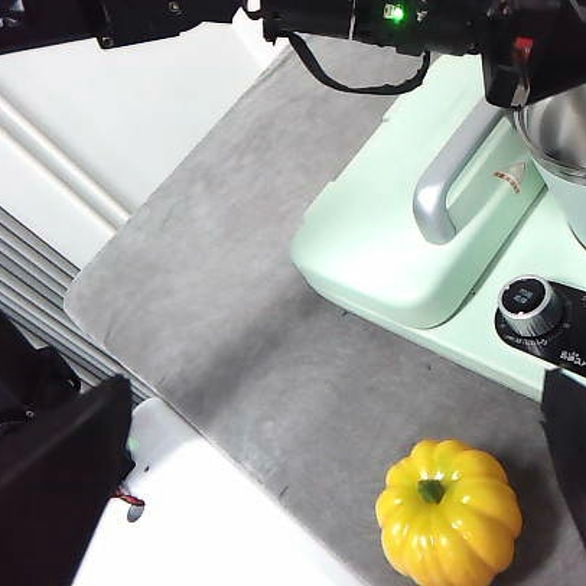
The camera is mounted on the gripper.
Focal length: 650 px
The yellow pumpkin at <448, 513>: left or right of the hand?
Right.

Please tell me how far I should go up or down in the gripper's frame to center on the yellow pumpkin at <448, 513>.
Down: 0.194 m.

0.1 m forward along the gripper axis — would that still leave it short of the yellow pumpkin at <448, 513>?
Yes.

